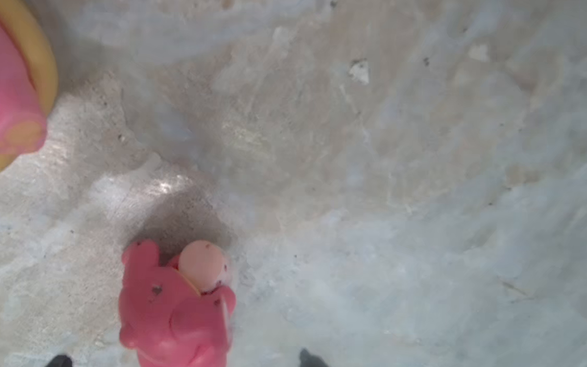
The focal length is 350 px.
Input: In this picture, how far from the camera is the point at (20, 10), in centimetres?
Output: 7.3 centimetres.
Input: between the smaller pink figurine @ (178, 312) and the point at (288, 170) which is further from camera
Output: The point at (288, 170).
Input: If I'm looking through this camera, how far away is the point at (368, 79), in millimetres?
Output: 133 millimetres.
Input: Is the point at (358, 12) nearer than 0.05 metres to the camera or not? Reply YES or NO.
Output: NO.
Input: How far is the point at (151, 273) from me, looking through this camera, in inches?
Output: 4.3 inches.
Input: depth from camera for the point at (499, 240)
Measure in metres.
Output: 0.193 metres.
